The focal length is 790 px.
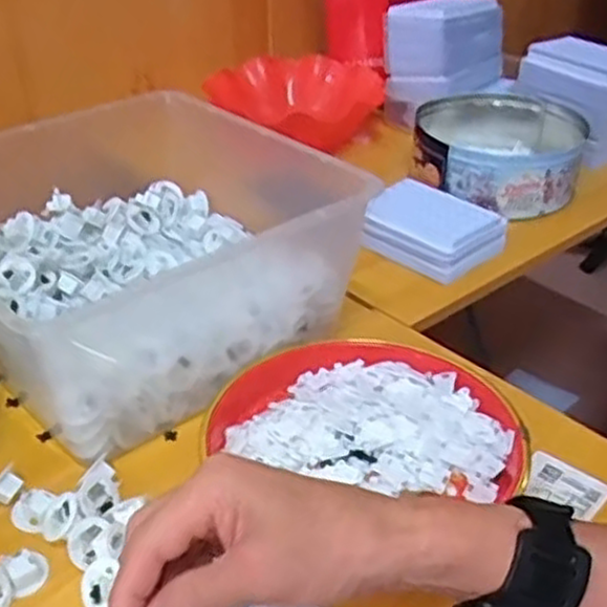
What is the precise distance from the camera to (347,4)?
100.4cm

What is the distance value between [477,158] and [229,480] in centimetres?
55.9

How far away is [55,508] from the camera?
489mm

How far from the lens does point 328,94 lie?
103.7 centimetres

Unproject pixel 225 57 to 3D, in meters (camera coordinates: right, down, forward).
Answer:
(-0.098, -0.307, 1.038)

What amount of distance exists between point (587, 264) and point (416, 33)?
2.751 ft

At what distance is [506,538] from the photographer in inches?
13.30

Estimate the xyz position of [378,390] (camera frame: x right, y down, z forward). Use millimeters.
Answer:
(57, 66, 590)

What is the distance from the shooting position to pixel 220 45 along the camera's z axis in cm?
102.5

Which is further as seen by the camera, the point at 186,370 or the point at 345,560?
the point at 186,370

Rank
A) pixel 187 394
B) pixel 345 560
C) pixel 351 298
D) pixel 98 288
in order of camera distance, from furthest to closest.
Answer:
pixel 351 298 > pixel 98 288 > pixel 187 394 > pixel 345 560

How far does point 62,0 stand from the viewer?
890mm

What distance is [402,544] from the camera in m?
0.33

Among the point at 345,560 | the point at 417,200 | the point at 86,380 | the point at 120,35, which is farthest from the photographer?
the point at 120,35

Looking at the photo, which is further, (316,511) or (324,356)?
(324,356)

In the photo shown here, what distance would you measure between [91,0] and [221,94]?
0.565 ft

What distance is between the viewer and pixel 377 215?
2.547 ft

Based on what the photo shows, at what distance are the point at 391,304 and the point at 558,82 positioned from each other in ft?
1.20

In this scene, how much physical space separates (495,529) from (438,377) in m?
0.26

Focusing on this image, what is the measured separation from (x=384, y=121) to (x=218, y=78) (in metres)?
0.21

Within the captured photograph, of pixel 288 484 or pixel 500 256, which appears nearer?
pixel 288 484

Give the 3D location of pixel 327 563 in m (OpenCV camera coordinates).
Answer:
(0.010, 0.109, 0.320)

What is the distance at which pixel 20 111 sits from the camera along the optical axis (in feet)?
3.00
